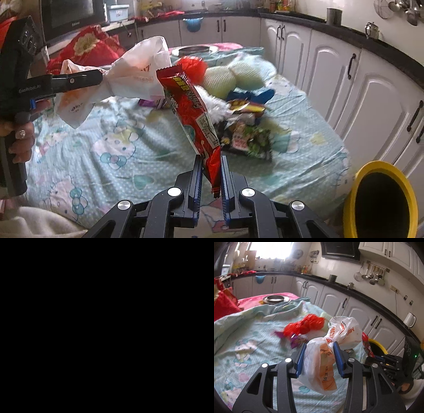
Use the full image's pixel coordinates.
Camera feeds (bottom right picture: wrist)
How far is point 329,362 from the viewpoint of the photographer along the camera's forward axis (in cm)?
9.4

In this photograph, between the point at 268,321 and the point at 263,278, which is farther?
the point at 263,278

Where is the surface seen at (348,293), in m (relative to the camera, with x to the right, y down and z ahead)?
(0.331, -0.369, 0.818)

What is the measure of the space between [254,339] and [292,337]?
140 mm

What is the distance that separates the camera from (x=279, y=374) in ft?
0.175

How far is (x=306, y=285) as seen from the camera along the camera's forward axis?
122.5cm

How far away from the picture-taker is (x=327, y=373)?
0.088 m

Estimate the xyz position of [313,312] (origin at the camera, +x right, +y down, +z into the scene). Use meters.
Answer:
(-0.032, -0.078, 0.484)

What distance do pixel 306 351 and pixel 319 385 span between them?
0.047 m

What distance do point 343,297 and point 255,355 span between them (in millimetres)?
953

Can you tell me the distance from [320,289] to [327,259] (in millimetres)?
1033

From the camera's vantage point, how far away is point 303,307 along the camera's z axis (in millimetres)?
501

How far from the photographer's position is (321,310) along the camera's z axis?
1.774 feet

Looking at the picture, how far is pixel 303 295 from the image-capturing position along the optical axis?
1334 mm

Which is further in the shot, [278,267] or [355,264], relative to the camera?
[278,267]

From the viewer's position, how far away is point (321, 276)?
1597 mm

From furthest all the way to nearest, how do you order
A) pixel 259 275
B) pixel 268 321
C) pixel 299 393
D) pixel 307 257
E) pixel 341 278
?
pixel 307 257 → pixel 341 278 → pixel 259 275 → pixel 268 321 → pixel 299 393
